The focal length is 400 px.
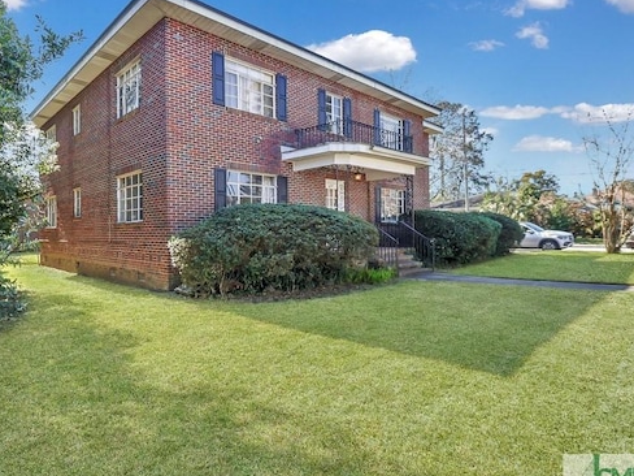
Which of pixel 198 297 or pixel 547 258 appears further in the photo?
pixel 547 258

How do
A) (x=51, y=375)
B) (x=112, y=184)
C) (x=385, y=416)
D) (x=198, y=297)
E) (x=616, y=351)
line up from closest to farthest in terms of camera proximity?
(x=385, y=416) → (x=51, y=375) → (x=616, y=351) → (x=198, y=297) → (x=112, y=184)

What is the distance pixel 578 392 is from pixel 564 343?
1544 millimetres

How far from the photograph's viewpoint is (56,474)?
2.31 meters

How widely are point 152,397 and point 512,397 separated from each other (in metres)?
3.06

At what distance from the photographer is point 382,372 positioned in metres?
4.07

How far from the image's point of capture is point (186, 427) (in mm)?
2909

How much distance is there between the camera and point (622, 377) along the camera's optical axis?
160 inches

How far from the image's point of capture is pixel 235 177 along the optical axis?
33.5 ft

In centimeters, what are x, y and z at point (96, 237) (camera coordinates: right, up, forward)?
(-674, 2, 1171)

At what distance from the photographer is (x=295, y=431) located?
115 inches

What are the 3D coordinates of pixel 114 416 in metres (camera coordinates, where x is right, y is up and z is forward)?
(-1.59, -1.40, 3.03)

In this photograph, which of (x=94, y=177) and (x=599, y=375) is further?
(x=94, y=177)

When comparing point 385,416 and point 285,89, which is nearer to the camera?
point 385,416

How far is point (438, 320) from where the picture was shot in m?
6.15

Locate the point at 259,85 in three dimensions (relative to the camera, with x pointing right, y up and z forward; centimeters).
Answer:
(-163, 423, 1098)

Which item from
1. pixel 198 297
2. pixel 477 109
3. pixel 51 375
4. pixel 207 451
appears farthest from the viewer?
pixel 477 109

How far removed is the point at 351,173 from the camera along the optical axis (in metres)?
13.7

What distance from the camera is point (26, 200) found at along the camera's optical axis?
23.9 ft

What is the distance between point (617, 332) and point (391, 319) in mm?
2833

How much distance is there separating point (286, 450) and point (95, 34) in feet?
37.7

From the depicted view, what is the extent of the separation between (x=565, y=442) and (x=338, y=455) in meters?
1.54

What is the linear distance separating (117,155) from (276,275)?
6.21 m
